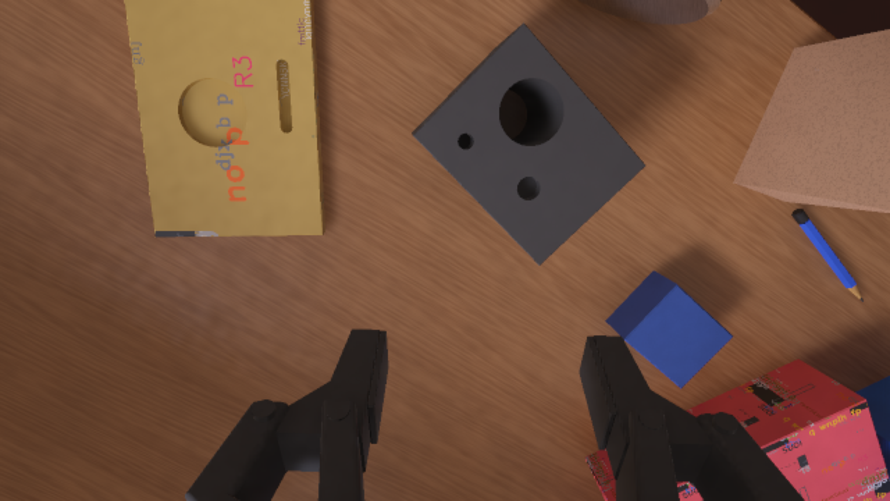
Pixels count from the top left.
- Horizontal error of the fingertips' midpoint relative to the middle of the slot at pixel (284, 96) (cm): 11
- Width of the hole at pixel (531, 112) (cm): 3
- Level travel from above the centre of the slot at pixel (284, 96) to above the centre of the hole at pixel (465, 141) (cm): 10
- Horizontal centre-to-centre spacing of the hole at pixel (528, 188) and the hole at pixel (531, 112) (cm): 4
